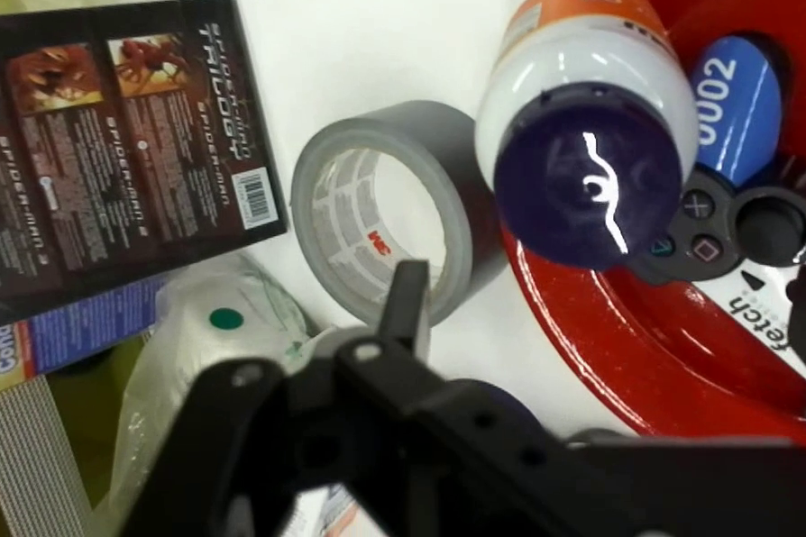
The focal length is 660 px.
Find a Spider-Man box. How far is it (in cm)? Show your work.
Position in the image: (95, 177)
Opposite edges: (74, 10), (100, 293)
Span in pixels = √((100 - 74)² + (293 - 10)²) = 284 px
Physical span ≈ 14.0 cm
Depth = focal length × physical span / span in pixels = 660 × 14.0 / 284 = 32.5 cm
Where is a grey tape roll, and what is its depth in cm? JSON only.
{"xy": [419, 132], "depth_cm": 28.6}
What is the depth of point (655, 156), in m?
0.156
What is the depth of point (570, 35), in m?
0.173
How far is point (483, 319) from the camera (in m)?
0.345
